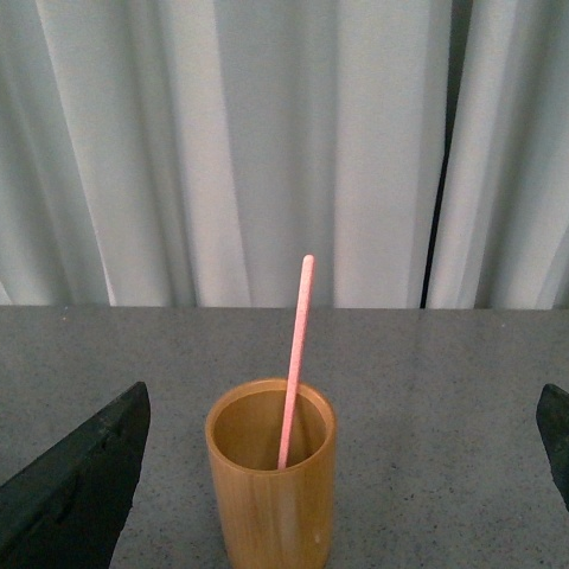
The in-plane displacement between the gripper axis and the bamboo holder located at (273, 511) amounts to 2.2 cm left and 18.4 cm down.
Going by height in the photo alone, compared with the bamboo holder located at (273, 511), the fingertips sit higher.
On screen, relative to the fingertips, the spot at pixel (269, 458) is lower.
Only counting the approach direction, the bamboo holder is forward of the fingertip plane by 10.0 cm.
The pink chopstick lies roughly 21.0 cm from the fingertips.
